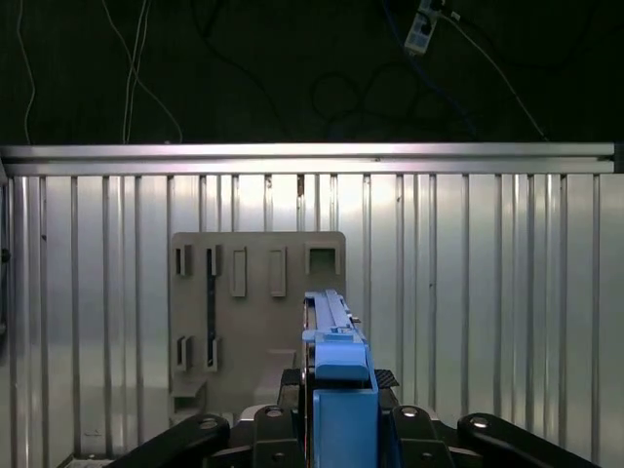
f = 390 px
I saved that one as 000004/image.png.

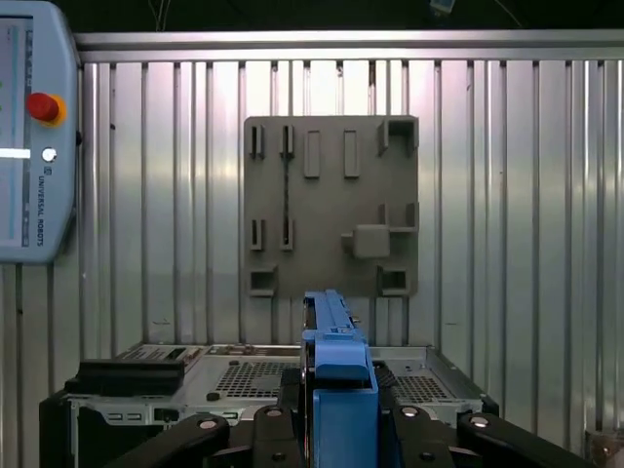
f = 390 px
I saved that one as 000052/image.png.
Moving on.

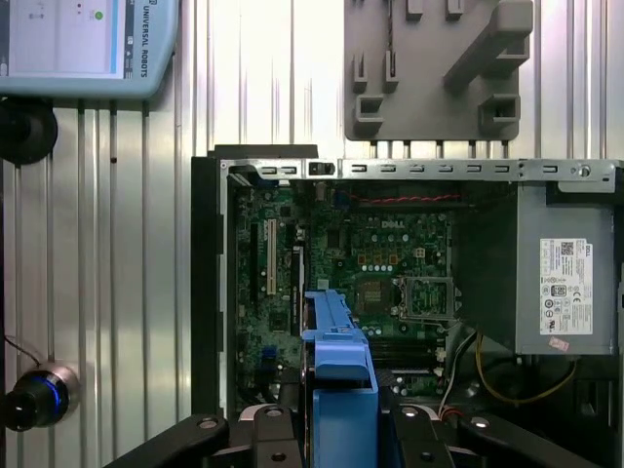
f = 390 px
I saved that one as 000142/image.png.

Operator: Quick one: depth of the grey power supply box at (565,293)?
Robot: About 12.2 in
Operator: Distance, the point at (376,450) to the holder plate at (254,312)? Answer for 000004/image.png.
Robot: About 13.9 in
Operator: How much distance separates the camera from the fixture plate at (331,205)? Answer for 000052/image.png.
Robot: About 18.2 in
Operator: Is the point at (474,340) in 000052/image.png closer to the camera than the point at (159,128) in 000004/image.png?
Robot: Yes
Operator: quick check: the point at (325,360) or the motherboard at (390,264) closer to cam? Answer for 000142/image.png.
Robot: The point at (325,360)
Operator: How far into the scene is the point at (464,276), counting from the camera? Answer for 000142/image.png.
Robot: About 16.4 in
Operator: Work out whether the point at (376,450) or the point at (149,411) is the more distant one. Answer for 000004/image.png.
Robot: The point at (149,411)
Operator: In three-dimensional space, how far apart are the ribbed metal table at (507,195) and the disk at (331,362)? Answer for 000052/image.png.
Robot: About 16.7 in
